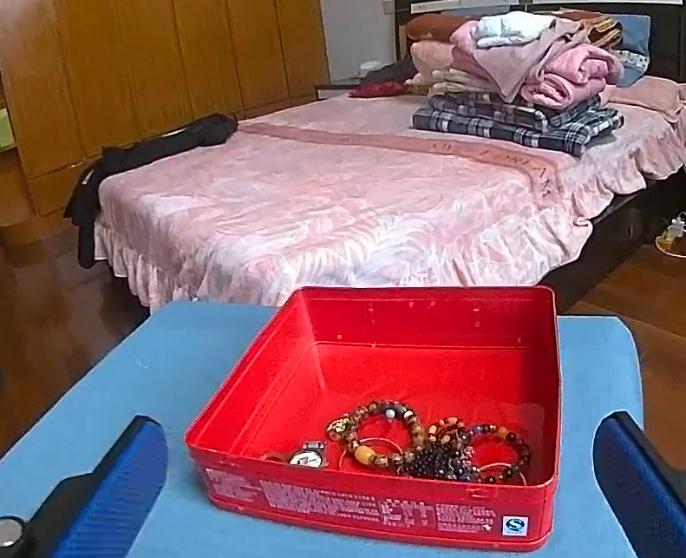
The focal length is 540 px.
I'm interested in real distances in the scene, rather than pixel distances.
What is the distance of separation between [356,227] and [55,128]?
262.3cm

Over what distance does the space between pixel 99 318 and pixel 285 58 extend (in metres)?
2.455

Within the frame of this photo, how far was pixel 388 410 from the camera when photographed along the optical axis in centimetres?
42.6

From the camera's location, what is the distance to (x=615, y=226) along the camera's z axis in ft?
4.799

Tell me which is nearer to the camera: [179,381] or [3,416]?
[179,381]

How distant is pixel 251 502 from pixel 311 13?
387.7 cm

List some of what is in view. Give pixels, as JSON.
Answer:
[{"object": "watch", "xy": [305, 458]}]

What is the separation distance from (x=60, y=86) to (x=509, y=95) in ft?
8.628

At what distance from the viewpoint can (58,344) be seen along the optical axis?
176.7 cm

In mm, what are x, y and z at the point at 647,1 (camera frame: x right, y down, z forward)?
(1289, -1194, 1786)

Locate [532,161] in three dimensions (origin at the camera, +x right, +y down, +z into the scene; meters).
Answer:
(0.465, -0.289, 1.238)

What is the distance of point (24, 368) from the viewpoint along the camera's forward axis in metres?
1.626

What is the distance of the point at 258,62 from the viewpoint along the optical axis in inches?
136.42

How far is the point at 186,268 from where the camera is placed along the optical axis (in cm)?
107.7

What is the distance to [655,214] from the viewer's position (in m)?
1.619

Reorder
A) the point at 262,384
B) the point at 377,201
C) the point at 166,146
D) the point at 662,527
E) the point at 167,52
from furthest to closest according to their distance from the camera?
the point at 167,52, the point at 166,146, the point at 377,201, the point at 262,384, the point at 662,527

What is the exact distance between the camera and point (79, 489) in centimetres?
8.3

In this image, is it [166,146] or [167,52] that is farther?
[167,52]
